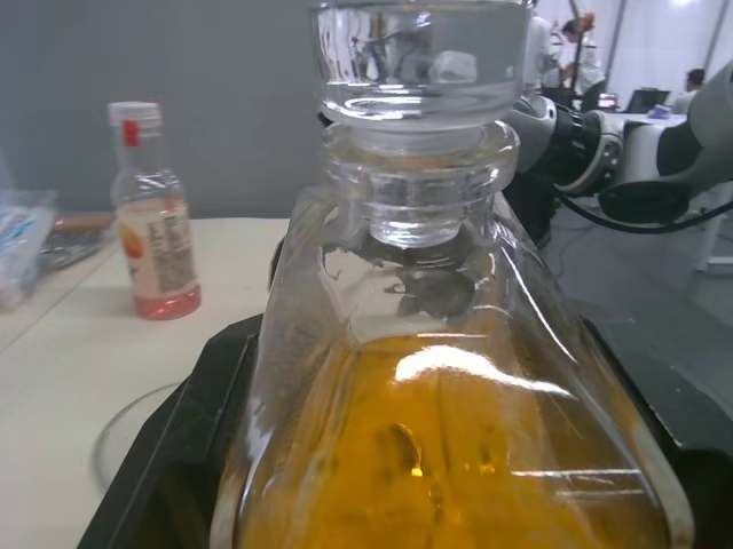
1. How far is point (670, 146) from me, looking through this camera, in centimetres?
30.8 cm
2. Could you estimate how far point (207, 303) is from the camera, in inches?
18.0 in
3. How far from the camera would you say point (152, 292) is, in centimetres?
41.3 cm
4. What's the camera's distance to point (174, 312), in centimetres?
42.5 cm
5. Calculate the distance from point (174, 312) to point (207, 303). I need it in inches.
1.5 in
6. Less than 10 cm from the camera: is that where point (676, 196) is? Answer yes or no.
no
